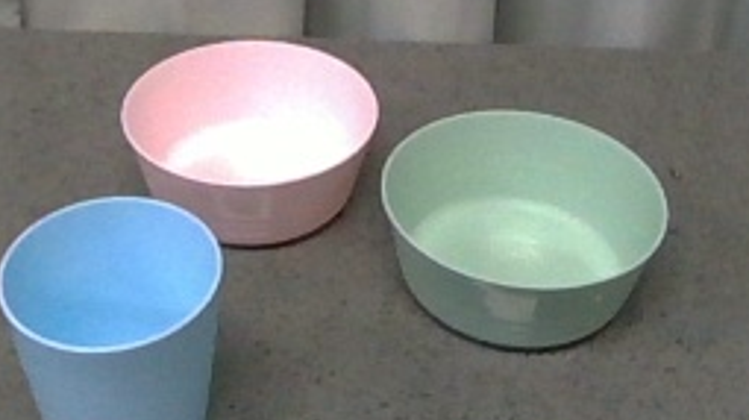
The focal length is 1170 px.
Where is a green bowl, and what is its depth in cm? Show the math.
Pixel: (527, 218)
Edges: (395, 230), (665, 230)
Span in the image = 665 - 395 = 270 px
True span ≈ 11.6 cm
Depth = focal length × true span / span in the image = 1170 × 11.6 / 270 = 50.3 cm
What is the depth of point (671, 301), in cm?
50.6
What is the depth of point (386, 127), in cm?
62.1
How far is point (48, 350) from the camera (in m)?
0.374
